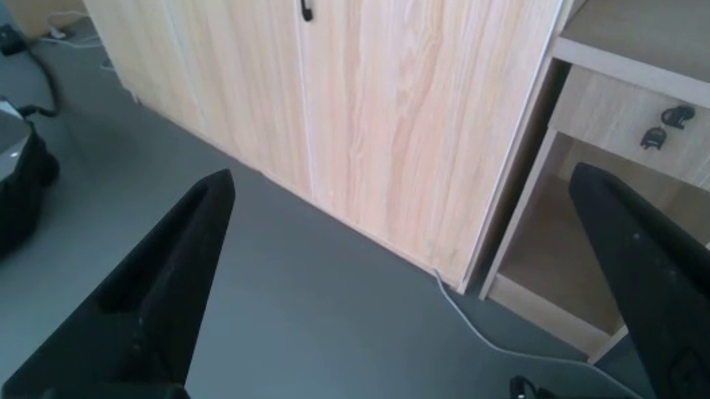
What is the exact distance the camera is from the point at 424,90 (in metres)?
0.698

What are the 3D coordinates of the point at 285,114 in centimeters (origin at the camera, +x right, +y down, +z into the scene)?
(-14.7, -17.9, 93.7)

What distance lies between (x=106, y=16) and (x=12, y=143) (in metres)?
0.382

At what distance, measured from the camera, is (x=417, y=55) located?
2.175 ft

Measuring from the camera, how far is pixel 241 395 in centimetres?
87.7

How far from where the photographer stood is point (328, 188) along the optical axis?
1.022 m

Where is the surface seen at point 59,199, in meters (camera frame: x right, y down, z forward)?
(-0.758, 0.000, 1.131)

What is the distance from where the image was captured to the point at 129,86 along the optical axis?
1.284 metres

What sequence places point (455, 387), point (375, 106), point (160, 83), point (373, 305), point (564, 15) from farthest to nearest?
point (160, 83) → point (373, 305) → point (455, 387) → point (375, 106) → point (564, 15)

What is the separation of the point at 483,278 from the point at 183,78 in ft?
2.842

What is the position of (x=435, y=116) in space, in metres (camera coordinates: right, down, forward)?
(0.130, -0.136, 0.717)

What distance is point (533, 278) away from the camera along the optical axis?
934 millimetres

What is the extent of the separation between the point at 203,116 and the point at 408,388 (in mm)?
824

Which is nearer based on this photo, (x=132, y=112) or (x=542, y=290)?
(x=542, y=290)

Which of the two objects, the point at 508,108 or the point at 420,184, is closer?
the point at 508,108

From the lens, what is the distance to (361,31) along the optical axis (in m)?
0.691

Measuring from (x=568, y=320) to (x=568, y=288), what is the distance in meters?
0.066

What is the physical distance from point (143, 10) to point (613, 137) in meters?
0.986

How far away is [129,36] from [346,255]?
2.539 feet

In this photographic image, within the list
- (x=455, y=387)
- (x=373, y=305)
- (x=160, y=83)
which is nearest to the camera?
(x=455, y=387)

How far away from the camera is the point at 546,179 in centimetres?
75.9

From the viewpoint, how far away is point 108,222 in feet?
3.597

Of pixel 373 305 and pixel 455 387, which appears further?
pixel 373 305
